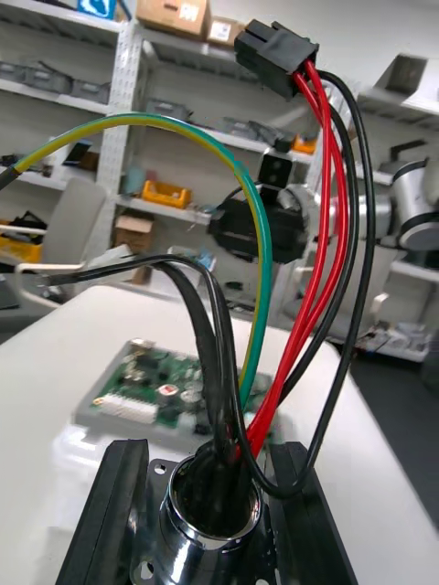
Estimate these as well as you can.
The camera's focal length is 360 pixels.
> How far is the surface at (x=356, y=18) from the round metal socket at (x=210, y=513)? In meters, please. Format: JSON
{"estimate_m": 3.702}
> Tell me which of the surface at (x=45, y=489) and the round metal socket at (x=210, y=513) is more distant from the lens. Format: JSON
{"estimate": "surface at (x=45, y=489)"}
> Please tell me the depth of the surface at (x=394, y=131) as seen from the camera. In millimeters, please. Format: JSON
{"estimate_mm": 3053}
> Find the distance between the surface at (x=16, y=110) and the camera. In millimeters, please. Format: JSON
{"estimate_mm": 2867}
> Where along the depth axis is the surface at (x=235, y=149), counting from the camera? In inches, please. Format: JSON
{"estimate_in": 124.2}
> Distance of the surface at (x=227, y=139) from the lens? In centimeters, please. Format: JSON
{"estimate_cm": 279.6}
